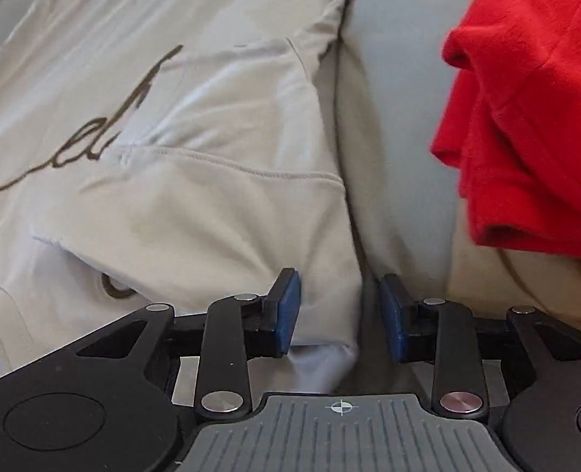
The scene depth at the spot at pixel (237,467) is 4.8 cm.
When the spot at pixel (463,326) and the spot at pixel (381,205) are compared by camera distance, the farther is the spot at pixel (381,205).
The spot at pixel (381,205) lies at a distance from the spot at pixel (326,297) of about 5.3 cm.
